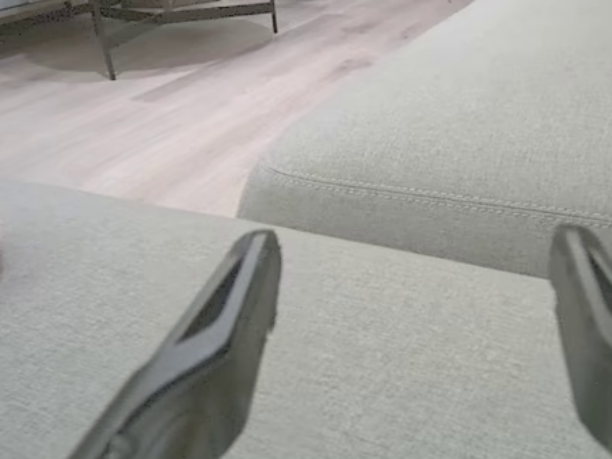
Query: how far between the point at [287, 14] and the point at [15, 113]
Give it in feet. Leave out the unit.
Result: 4.3
Query: distance camera the point at [287, 14]
Give it in feet. Leave out the unit.
Result: 9.4
Query: Along the viewing direction, how far away is the point at [82, 235]? Give it in feet. Leave out the unit.
Result: 1.4
Query: Tell me whether the point at [75, 16] is closer to the camera than the point at [135, 14]. (Y/N)
Result: N
